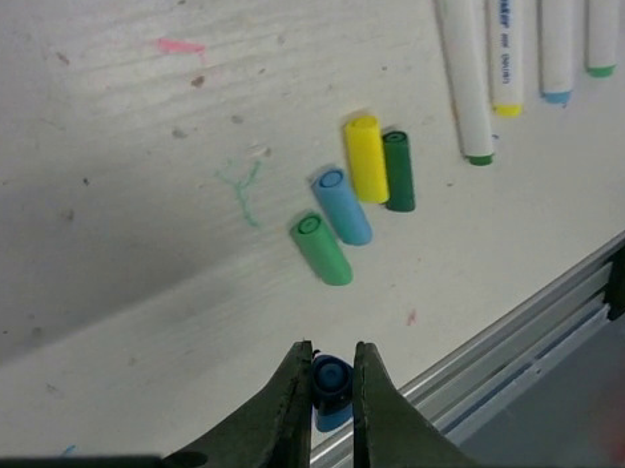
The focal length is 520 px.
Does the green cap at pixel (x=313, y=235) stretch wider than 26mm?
no
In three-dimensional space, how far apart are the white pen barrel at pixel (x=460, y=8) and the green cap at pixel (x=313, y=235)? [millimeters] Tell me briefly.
~95mm
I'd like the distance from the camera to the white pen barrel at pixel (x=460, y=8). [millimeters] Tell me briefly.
Roughly 179mm.
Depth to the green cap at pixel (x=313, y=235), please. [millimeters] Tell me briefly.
Estimated at 185mm.
